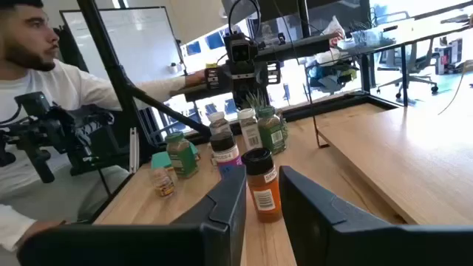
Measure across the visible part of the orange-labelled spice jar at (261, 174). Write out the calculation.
Real span ≈ 11.2 cm
Edges: (255, 148), (273, 222)
Apparent span = √((273 - 255)² + (222 - 148)²) = 76 px
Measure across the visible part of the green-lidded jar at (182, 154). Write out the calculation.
Real span ≈ 5.0 cm
Edges: (170, 159), (191, 152)
Apparent span = √((191 - 170)² + (159 - 152)²) = 22 px
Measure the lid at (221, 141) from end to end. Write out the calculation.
Real span ≈ 4.2 cm
Edges: (212, 145), (233, 138)
Apparent span = √((233 - 212)² + (145 - 138)²) = 22 px
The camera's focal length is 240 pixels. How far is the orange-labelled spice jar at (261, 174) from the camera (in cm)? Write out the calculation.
Distance from the camera = focal length · real span / apparent span = 240 · 11.2 / 76 = 35.4 cm
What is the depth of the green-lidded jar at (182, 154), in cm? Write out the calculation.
Distance from the camera = focal length · real span / apparent span = 240 · 5.0 / 22 = 54.5 cm
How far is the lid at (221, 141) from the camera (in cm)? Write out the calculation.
Distance from the camera = focal length · real span / apparent span = 240 · 4.2 / 22 = 45.8 cm
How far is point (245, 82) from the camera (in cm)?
57.9
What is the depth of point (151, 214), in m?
0.452
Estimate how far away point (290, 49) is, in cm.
56.8
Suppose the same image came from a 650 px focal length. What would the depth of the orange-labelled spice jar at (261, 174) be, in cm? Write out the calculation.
Distance from the camera = focal length · real span / apparent span = 650 · 11.2 / 76 = 95.8 cm
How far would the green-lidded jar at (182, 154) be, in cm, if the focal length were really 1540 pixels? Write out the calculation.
Distance from the camera = focal length · real span / apparent span = 1540 · 5.0 / 22 = 350.0 cm
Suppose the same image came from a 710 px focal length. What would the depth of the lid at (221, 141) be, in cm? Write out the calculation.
Distance from the camera = focal length · real span / apparent span = 710 · 4.2 / 22 = 135.5 cm
